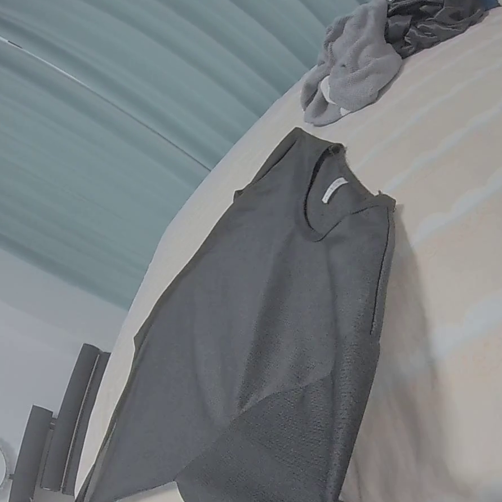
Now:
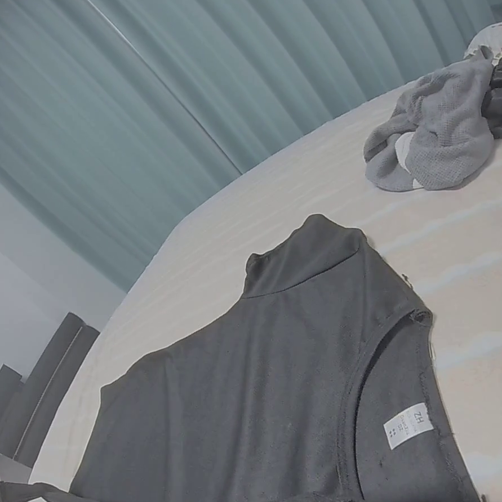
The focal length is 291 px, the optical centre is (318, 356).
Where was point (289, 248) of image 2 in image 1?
[253, 194]
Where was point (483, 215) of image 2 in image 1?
[392, 109]
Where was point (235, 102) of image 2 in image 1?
[189, 106]
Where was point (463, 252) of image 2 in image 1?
[378, 136]
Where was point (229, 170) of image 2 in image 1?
[200, 171]
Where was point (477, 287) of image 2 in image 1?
[388, 151]
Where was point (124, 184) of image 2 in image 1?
[106, 210]
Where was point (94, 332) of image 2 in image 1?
[107, 355]
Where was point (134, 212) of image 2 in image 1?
[122, 233]
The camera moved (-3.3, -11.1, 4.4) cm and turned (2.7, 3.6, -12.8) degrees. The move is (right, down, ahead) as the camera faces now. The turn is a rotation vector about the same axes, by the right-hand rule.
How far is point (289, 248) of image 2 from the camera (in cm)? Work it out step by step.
In image 1: (253, 194)
Lens distortion: too large to triangulate
Estimated depth: about 38.9 cm
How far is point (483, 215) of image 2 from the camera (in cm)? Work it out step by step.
In image 1: (392, 109)
Lens distortion: too large to triangulate
Estimated depth: about 24.4 cm
